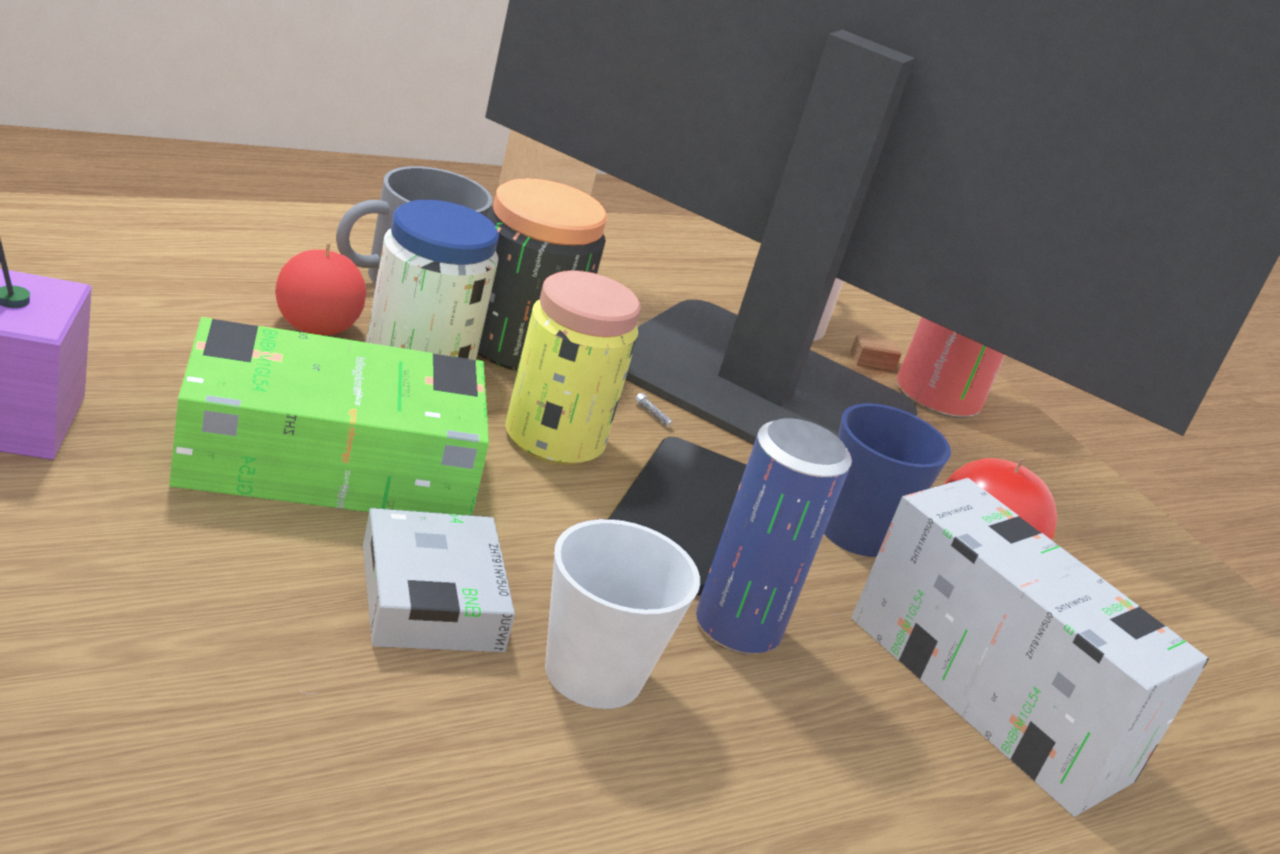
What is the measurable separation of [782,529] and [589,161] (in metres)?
0.44

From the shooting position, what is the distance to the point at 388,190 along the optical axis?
41.13 inches

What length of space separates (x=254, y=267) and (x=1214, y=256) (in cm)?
67.6

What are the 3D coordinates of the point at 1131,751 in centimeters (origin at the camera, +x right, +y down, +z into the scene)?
(26.6, 17.6, 75.8)

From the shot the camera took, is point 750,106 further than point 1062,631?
Yes

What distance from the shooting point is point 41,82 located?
3286mm

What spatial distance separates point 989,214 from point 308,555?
0.51 meters

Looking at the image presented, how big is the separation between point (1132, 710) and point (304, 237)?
2.359 ft

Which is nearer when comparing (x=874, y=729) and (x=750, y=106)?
(x=874, y=729)

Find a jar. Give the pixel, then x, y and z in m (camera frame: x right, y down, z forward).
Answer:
(434, 279), at (-0.136, -0.098, 0.928)

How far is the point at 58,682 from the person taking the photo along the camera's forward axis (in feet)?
2.16

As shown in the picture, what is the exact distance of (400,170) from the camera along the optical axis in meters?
1.08

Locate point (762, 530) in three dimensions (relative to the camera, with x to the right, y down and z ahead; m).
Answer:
(0.067, 0.056, 0.762)

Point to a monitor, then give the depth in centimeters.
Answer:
(930, 179), 96.9 centimeters

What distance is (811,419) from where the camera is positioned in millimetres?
1053

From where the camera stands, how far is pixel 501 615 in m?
0.74

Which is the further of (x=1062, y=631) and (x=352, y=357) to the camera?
(x=352, y=357)

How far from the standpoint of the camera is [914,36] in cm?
94.0

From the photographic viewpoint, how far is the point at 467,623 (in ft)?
2.42
